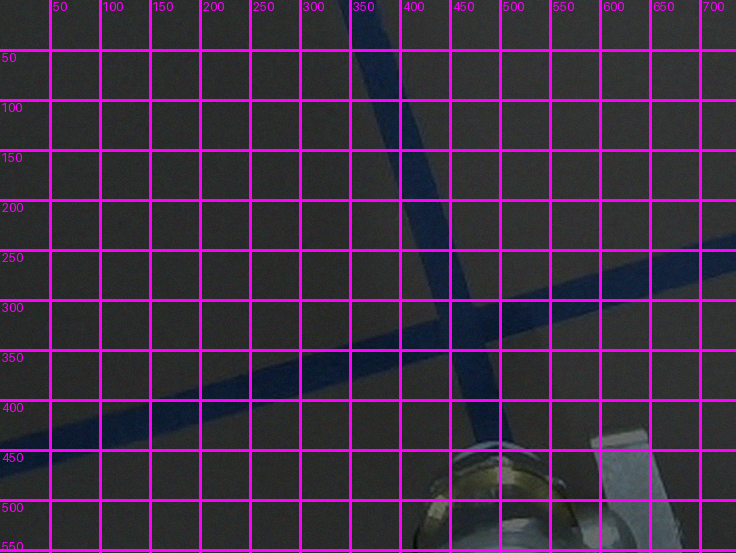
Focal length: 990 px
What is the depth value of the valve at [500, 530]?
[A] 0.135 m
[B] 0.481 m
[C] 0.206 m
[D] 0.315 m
[C] 0.206 m
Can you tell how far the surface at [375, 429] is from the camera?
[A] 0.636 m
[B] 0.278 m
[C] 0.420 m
[B] 0.278 m
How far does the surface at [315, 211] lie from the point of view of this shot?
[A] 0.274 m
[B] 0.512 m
[A] 0.274 m
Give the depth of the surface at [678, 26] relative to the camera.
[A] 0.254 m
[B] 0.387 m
[A] 0.254 m
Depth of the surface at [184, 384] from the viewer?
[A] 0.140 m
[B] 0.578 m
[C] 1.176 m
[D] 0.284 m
[D] 0.284 m
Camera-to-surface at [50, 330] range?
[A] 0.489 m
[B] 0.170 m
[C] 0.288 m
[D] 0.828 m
[C] 0.288 m
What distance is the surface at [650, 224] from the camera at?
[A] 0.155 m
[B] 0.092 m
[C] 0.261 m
[C] 0.261 m
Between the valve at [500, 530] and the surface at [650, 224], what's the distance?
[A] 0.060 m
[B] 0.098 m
[B] 0.098 m
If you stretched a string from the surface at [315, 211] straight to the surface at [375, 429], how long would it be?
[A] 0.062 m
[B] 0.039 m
[A] 0.062 m
